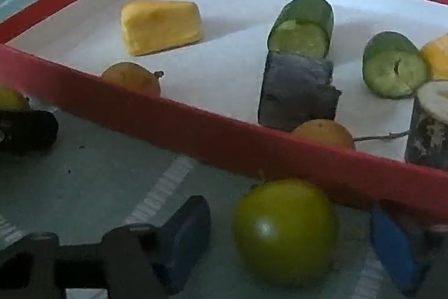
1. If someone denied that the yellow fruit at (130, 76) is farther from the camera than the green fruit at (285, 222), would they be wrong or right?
Wrong.
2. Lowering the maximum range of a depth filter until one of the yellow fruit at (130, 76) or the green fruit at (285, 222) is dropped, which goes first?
The yellow fruit.
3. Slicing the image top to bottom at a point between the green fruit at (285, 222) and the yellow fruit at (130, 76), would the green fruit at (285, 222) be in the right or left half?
Right.
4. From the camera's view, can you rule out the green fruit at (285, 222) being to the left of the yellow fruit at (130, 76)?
Yes.
